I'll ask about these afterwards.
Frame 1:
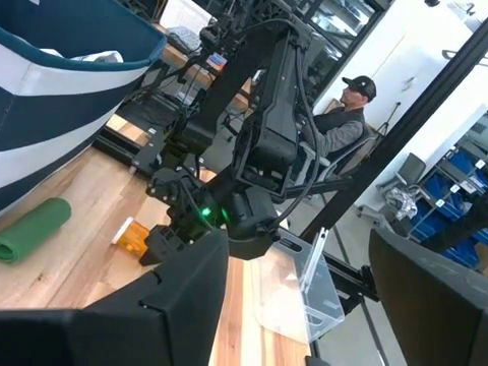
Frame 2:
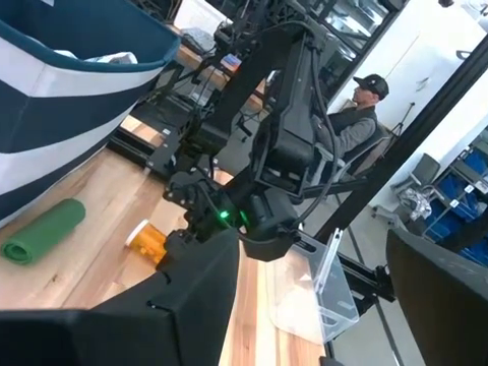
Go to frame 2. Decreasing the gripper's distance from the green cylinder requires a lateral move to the left.
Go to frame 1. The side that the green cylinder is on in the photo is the left.
